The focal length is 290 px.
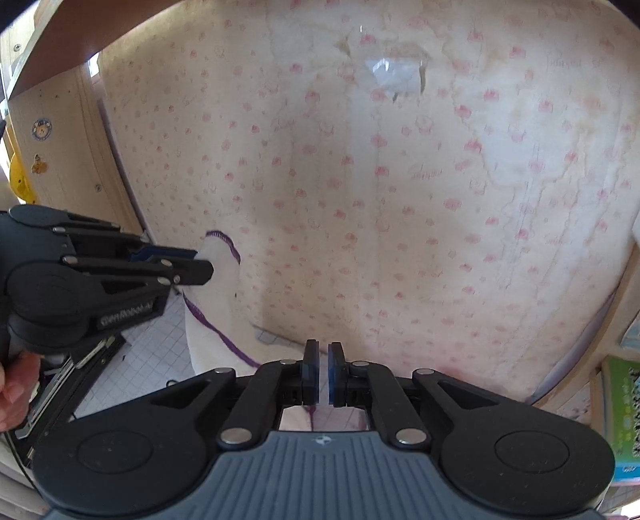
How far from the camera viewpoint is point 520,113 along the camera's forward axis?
0.414ft

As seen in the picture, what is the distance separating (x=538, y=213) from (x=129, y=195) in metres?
0.503

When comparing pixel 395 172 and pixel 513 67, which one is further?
pixel 395 172

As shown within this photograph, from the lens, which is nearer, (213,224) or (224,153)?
(224,153)

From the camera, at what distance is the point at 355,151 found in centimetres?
19.4

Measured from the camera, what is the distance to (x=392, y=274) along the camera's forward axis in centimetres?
26.0

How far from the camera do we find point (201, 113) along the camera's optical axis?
0.231m

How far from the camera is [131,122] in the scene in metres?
0.267

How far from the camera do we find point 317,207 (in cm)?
24.1

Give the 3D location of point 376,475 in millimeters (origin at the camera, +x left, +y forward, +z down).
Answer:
(-10, 46, 36)

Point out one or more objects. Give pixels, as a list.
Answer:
- towel (216,304)
- wooden panel (60,140)

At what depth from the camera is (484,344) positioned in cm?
26.1

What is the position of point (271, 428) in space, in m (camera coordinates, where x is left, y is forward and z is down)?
(0.012, 0.062, 0.035)

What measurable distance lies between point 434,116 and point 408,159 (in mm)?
36

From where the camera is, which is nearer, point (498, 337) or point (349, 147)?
point (349, 147)

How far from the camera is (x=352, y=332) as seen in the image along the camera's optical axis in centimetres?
34.9

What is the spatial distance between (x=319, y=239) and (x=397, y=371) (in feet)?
0.716

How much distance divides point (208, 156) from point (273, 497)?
0.937 feet
